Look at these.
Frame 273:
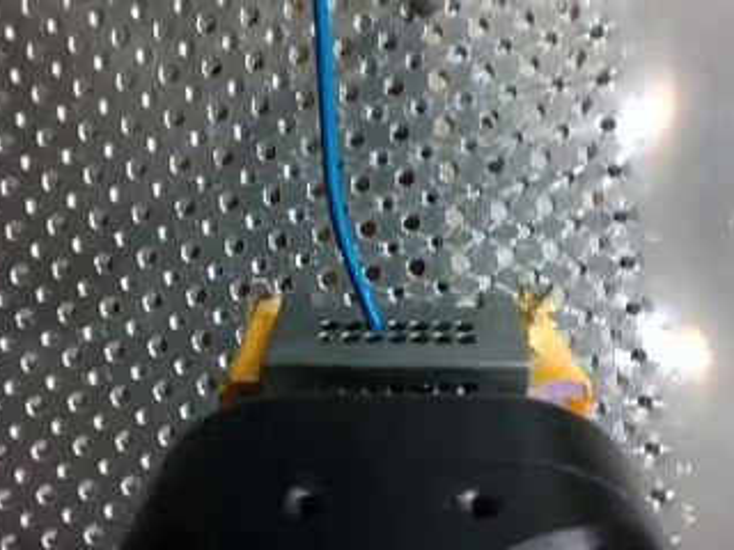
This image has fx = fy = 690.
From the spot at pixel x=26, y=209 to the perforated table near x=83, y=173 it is 0.03 m.
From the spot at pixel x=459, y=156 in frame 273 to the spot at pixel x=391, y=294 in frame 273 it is 0.07 m.
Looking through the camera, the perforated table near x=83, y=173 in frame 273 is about 0.33 m away.
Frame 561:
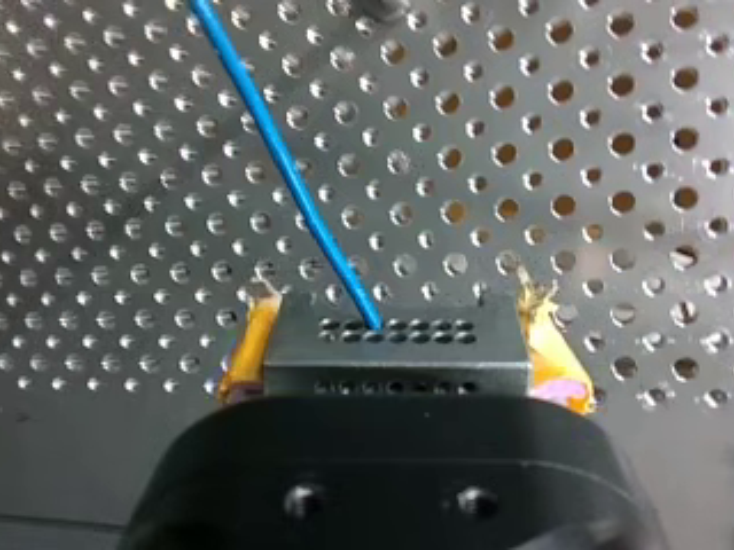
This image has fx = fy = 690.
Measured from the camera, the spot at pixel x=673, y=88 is 0.24 m away.
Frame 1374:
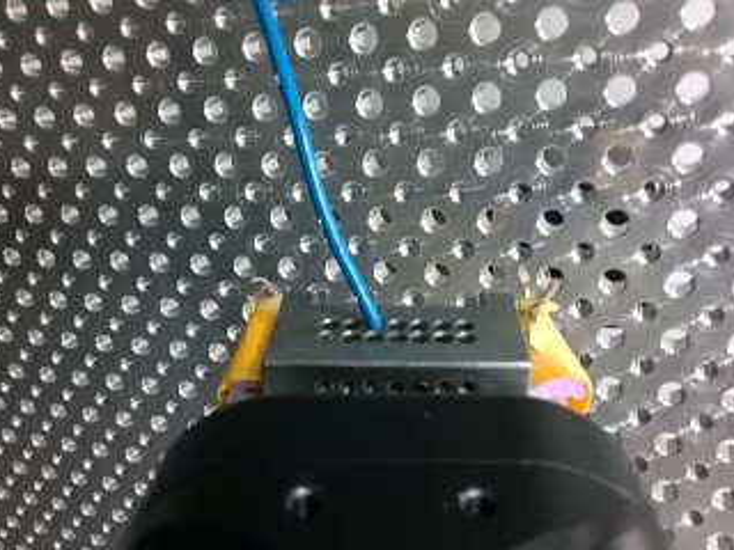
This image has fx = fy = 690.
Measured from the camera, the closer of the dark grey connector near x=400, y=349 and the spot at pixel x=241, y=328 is the dark grey connector near x=400, y=349.
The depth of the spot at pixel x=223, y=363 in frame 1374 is 0.30 m.
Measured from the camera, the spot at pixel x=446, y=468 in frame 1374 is 0.08 m away.
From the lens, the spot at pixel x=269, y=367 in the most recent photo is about 0.11 m away.
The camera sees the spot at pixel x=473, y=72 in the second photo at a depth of 0.26 m.
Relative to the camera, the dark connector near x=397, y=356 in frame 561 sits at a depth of 0.11 m.
